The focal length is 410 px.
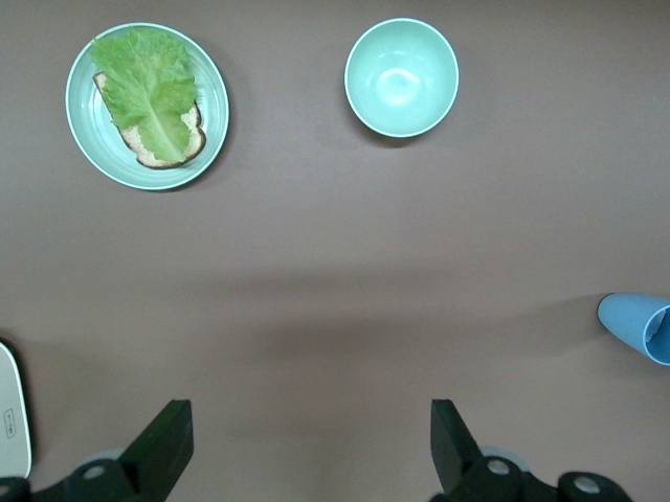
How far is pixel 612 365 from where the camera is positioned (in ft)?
1.961

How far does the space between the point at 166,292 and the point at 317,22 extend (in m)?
0.410

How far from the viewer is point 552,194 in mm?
555

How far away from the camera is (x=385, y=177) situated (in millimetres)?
545

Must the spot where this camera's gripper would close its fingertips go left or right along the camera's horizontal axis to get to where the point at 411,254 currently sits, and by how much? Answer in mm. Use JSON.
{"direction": "right", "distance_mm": 112}

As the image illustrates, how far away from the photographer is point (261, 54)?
51.7 centimetres

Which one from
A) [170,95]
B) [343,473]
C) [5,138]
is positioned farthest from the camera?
[343,473]

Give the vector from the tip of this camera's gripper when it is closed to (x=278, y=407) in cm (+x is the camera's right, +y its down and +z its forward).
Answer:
(-7.6, 16.0, 42.7)

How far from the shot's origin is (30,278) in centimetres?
55.1

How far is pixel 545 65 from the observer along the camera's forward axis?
52.9 cm

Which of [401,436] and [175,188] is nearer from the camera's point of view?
[175,188]

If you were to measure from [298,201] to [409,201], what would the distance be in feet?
0.492

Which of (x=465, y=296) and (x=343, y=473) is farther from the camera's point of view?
(x=343, y=473)

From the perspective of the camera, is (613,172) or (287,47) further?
(613,172)

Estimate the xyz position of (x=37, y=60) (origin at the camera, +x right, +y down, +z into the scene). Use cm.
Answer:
(-38.1, -24.8, 51.0)

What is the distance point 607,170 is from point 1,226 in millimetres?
825

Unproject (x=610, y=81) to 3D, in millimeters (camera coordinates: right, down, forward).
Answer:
(362, -232, 534)

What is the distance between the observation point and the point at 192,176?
1.686 ft

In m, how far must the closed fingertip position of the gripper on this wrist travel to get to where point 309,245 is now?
0.400

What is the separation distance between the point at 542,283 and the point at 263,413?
44.5cm

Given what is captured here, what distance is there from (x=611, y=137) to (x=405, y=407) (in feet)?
1.555

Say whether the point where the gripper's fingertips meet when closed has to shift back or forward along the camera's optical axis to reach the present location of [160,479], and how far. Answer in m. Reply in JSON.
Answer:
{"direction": "back", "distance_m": 0.040}

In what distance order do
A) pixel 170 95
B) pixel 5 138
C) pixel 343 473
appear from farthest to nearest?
pixel 343 473 → pixel 5 138 → pixel 170 95

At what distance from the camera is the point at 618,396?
23.85 inches

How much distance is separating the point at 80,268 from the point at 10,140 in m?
0.184

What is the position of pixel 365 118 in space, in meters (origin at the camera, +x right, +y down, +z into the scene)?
(0.034, -0.168, 0.497)

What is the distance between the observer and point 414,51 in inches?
19.63
